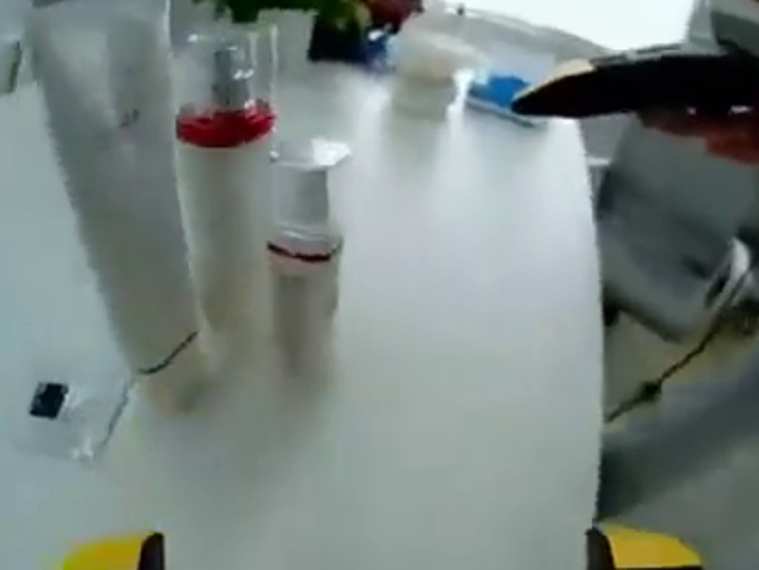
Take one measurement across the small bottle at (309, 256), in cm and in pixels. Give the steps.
True size ~ 3.0 cm
Edges: (267, 253), (338, 258)
Apparent size = sqrt((338 - 267)**2 + (258 - 253)**2) = 71 px
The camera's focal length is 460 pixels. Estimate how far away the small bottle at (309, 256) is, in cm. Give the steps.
Distance from the camera = focal length * true size / apparent size = 460 * 3.0 / 71 = 19.4 cm
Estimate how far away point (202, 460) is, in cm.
20.4
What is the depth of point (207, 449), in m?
0.21
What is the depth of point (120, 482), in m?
0.19
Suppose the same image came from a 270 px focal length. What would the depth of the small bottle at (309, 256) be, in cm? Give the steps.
Distance from the camera = focal length * true size / apparent size = 270 * 3.0 / 71 = 11.4 cm
